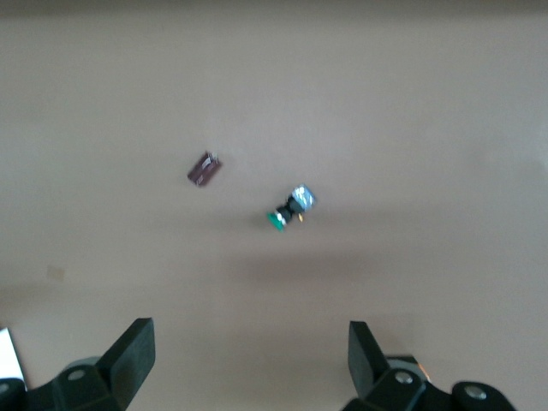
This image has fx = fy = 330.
Input: Quick one: depth of pixel (200,20)?
[a] 51.2 centimeters [b] 23.5 centimeters
Output: a
Input: From the camera, how far is pixel (505,66)?
[a] 51.0 centimeters [b] 33.5 centimeters
Output: a
Input: What distance separates pixel (163,38) from the camera?
[a] 109.8 centimeters [b] 51.7 centimeters
Output: b
